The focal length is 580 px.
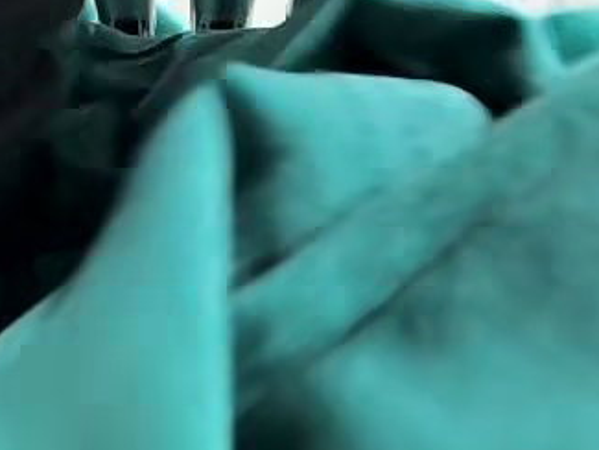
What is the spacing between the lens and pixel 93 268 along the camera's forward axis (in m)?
0.06

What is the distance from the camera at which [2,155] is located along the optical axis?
0.191ft

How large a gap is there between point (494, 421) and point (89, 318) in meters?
0.04

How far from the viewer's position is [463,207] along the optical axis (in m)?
0.07

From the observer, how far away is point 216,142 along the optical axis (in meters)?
0.07

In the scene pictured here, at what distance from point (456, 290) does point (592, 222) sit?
18mm

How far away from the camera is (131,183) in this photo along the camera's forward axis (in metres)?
0.06

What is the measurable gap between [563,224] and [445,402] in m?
0.03

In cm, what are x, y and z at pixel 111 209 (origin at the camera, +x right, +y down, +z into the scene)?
(-2.2, -0.2, 6.5)

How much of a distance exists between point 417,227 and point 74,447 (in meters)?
0.04

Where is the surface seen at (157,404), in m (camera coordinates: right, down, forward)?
(-0.011, 0.015, 0.046)

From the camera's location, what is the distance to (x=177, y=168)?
61 millimetres

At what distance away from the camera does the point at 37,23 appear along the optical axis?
57 millimetres

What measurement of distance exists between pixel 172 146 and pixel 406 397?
0.03 meters

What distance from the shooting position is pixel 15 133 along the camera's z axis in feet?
0.19

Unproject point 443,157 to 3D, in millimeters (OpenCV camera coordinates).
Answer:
(16, -8, 74)

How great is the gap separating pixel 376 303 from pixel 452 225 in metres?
0.01

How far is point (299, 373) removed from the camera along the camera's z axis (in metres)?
0.06
